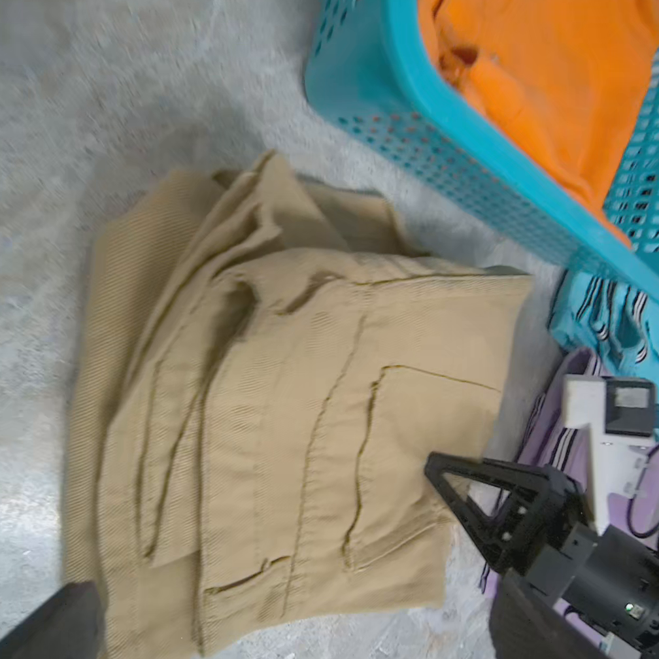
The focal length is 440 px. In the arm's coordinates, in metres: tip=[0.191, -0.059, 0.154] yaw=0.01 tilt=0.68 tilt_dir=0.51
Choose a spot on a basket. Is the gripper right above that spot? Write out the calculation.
Basket: pixel (378, 90)
Where the gripper would land: (142, 417)
Offset right in the picture ≈ 0.088 m
Offset up in the picture ≈ 0.130 m
Picture right, in the arm's axes = (cos(yaw), sin(yaw)) = (cos(0.01), sin(0.01)) = (1.000, 0.010)
Picture up, in the arm's axes = (-sin(yaw), cos(yaw)) = (-0.010, 1.000)
Move = offset right · picture right + offset up · picture up = 0.088 · (1.000, 0.010) + 0.130 · (-0.010, 1.000) = (0.087, 0.131) m
New position = tip + move = (0.191, -0.059) + (0.087, 0.131) = (0.278, 0.072) m
Length of the move = √(0.087² + 0.131²) = 0.157 m
Lined up (within 0.02 m)? 0.157 ≥ 0.02, so no
